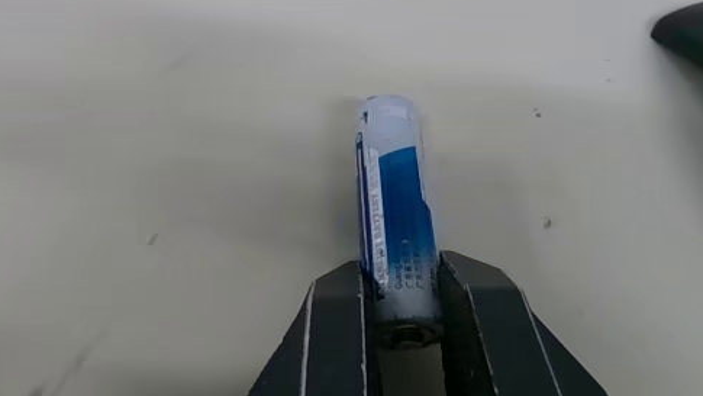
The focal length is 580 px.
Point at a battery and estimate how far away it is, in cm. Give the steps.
Pixel: (396, 224)
Endpoints: (360, 225), (431, 218)
Apparent span = √((431 - 360)² + (225 - 218)²) = 71 px
Real span ≈ 1.2 cm
Distance from the camera = focal length · real span / apparent span = 580 · 1.2 / 71 = 9.8 cm
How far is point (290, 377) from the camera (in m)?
0.07
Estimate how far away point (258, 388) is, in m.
0.07
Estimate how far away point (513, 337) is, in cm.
6.9
